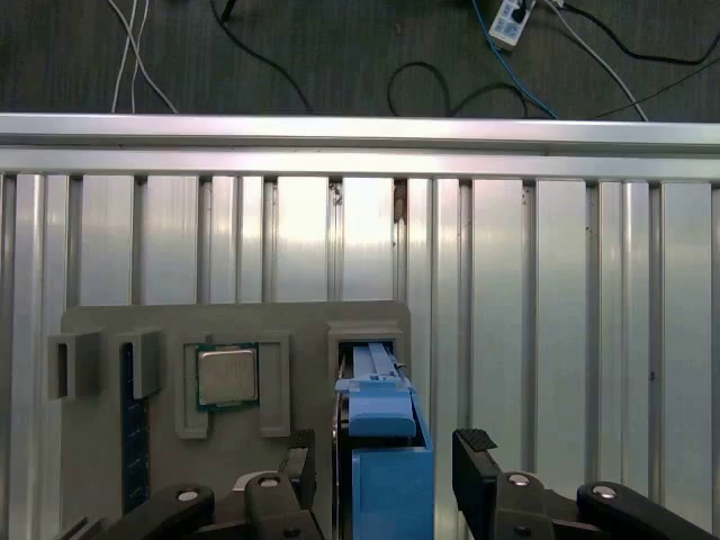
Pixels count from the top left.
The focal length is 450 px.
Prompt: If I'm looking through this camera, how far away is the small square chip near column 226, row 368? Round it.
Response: 25 centimeters

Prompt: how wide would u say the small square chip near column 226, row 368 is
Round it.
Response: 3 centimeters

